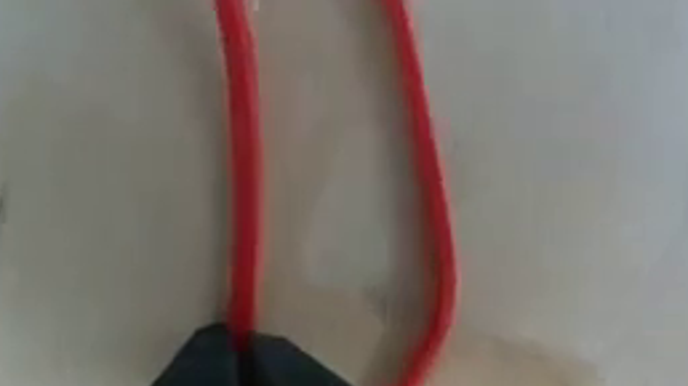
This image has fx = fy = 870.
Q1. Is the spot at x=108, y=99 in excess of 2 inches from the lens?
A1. Yes.

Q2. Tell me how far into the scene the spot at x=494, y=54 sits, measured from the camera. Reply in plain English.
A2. The z-distance from the camera to the spot at x=494, y=54 is 0.094 metres.

